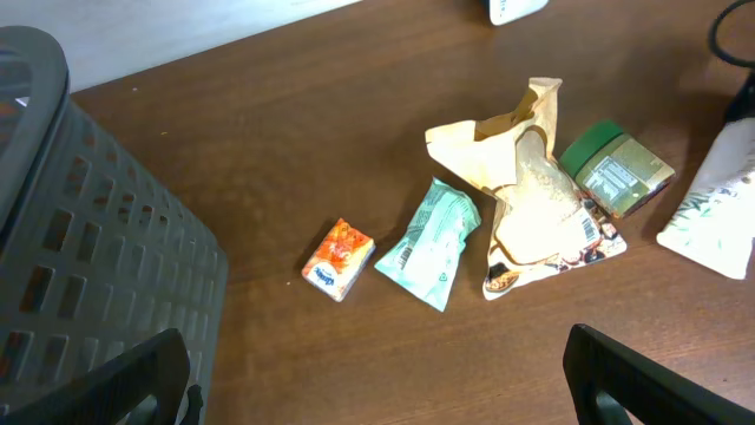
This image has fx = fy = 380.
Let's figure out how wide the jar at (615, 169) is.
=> I'd put it at 84 mm.
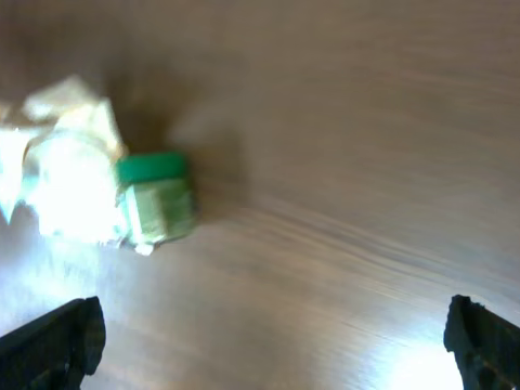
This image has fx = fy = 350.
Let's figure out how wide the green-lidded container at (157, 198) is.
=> I'd put it at 68 mm.
